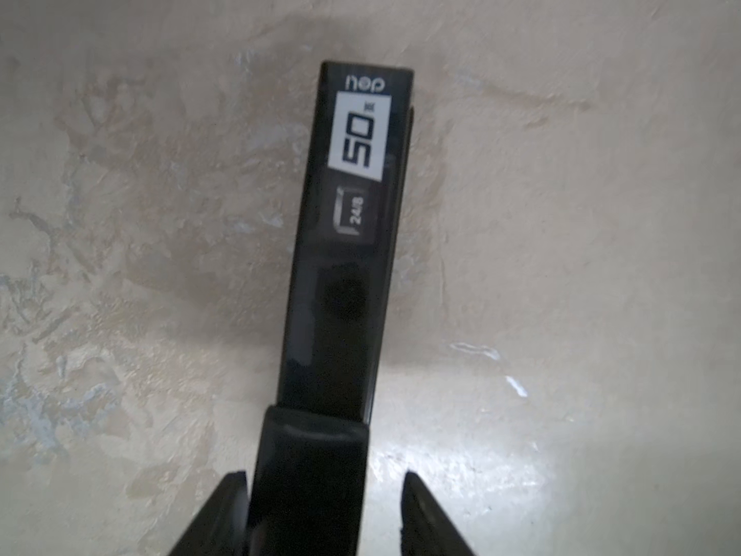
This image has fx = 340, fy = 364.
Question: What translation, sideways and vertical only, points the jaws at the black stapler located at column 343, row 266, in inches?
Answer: 0.3 to the right / 2.2 up

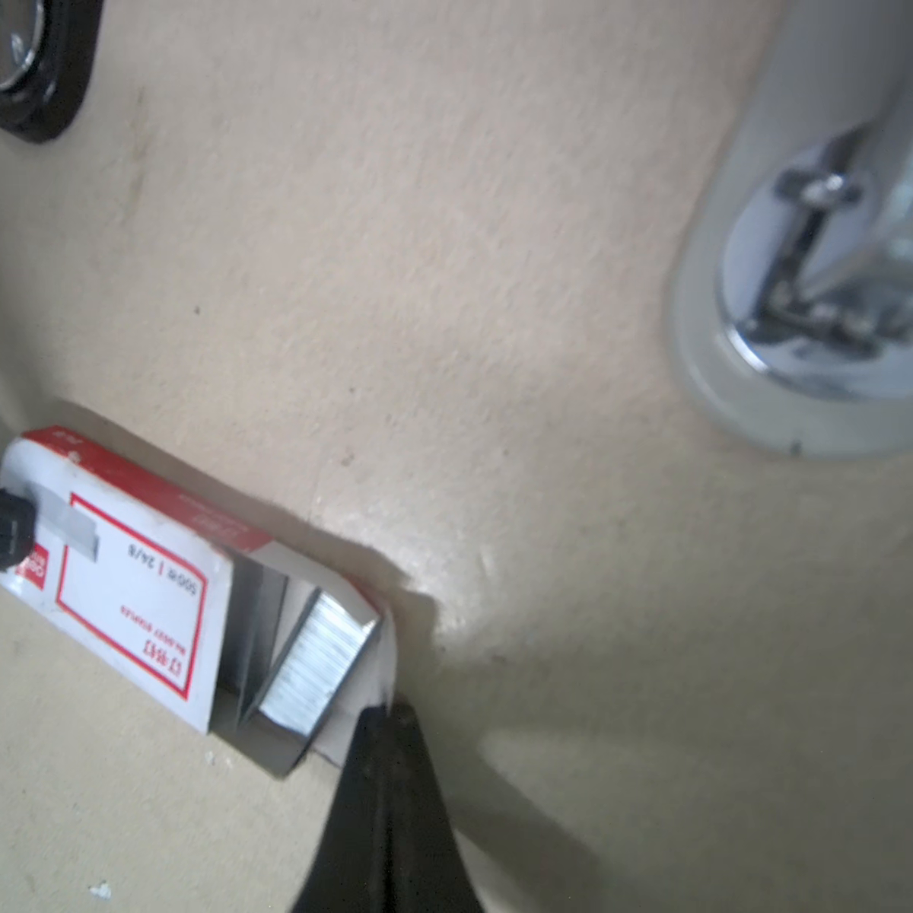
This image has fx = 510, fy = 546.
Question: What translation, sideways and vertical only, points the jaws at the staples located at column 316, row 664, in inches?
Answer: 0.5 to the left / 0.5 up

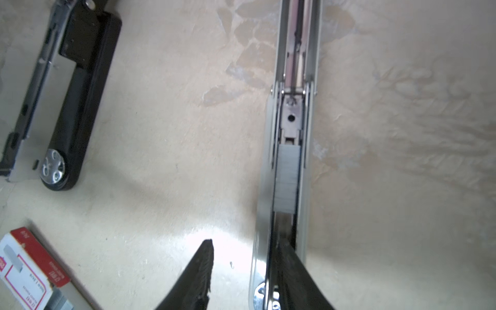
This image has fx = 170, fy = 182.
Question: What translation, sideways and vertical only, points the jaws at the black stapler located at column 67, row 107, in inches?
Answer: 5.8 to the left / 2.1 up

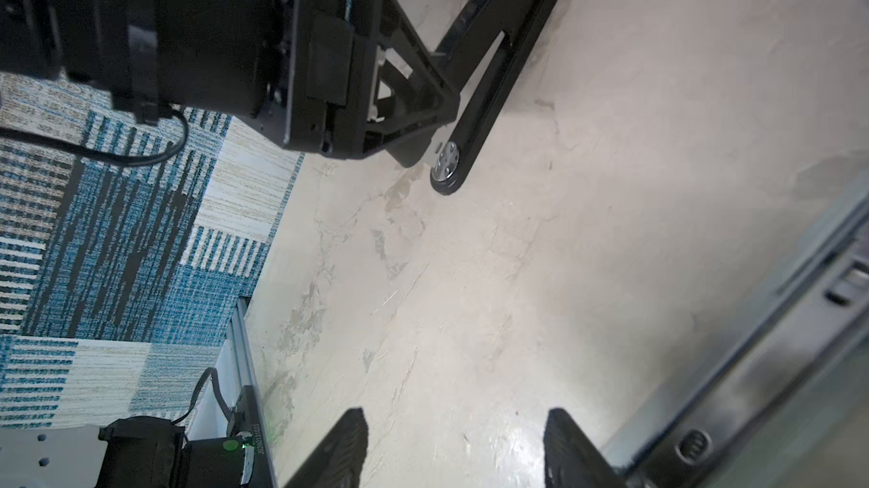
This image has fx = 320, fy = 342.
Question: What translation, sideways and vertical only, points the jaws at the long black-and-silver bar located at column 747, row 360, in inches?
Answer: 3.4 to the right / 0.7 up

